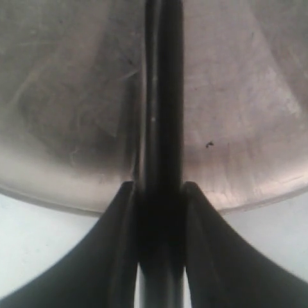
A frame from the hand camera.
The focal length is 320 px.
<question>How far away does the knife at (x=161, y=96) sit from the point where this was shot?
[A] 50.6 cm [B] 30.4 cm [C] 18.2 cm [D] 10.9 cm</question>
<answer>[D]</answer>
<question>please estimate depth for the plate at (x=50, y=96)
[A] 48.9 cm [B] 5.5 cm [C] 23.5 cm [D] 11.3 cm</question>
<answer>[D]</answer>
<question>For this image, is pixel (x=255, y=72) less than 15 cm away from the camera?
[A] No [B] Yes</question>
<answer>[B]</answer>
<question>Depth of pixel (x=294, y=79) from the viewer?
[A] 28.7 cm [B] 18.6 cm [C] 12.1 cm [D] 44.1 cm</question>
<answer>[C]</answer>
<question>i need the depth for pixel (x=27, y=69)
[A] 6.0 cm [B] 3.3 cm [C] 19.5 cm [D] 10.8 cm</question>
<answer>[D]</answer>
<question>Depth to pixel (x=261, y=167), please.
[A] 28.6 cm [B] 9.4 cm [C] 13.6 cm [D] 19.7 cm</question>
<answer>[C]</answer>
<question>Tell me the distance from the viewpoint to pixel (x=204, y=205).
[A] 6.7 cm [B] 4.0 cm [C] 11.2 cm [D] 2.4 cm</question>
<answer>[C]</answer>
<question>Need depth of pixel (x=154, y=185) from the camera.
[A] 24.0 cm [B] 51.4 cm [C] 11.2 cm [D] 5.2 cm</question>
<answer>[C]</answer>
